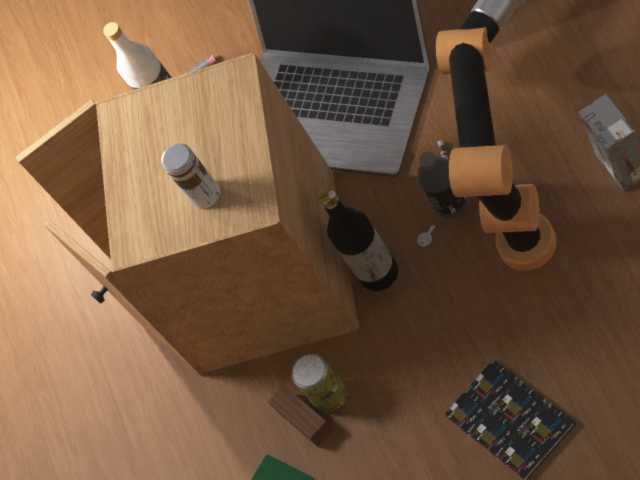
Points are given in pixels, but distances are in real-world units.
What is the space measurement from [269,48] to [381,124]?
310 millimetres

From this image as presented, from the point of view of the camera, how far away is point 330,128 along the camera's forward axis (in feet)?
11.943

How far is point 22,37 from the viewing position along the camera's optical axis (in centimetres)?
401.2

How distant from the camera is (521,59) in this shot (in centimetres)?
358.6

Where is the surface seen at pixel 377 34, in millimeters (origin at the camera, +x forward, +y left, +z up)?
(3623, -110, 392)

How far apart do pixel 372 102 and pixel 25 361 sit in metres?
0.830

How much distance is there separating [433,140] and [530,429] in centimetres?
62.9

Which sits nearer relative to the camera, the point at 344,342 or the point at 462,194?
the point at 462,194

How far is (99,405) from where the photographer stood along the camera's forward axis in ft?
11.620

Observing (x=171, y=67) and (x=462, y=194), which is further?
(x=171, y=67)

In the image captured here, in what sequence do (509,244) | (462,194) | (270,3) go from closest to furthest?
(462,194) → (509,244) → (270,3)

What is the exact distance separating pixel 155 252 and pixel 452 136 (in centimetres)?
70.7

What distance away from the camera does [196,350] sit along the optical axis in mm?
3421

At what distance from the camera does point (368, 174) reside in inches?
140.95

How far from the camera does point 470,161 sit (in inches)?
121.15

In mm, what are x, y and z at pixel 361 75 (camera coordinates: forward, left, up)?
(3671, -80, 318)

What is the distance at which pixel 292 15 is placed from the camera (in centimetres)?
367.4
